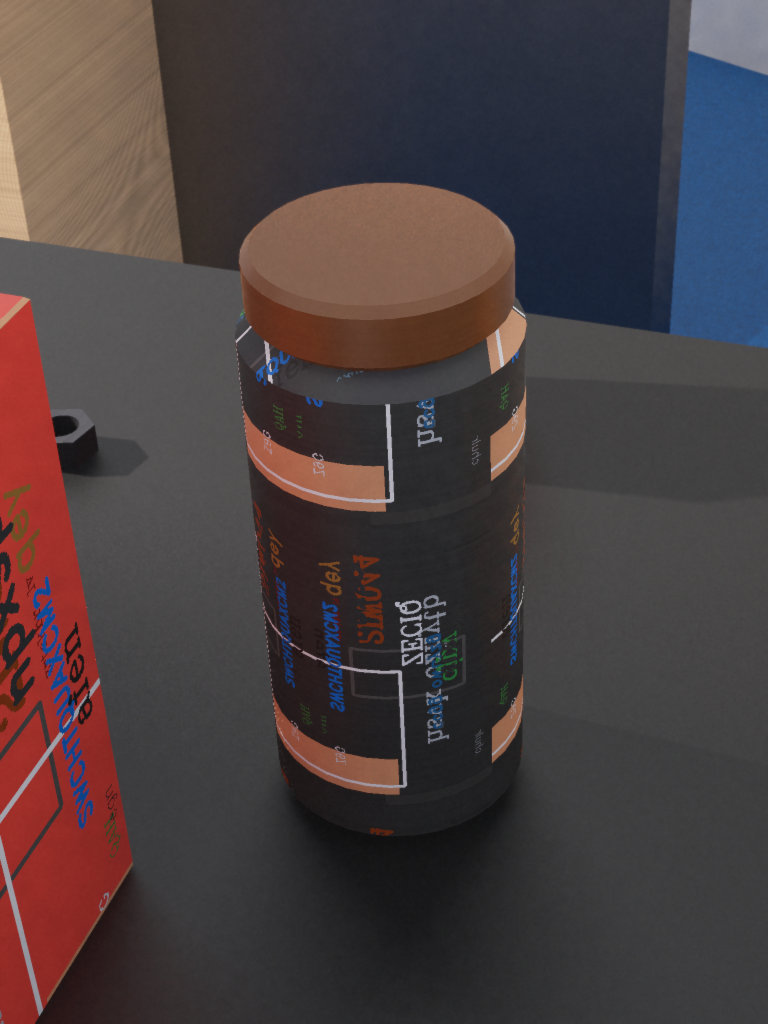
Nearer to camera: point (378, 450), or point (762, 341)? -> point (378, 450)
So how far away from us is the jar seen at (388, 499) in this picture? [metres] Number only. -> 0.363
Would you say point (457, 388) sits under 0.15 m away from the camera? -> no
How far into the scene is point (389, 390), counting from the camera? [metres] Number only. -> 0.350
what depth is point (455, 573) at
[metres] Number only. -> 0.379
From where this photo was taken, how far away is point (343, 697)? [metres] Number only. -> 0.399
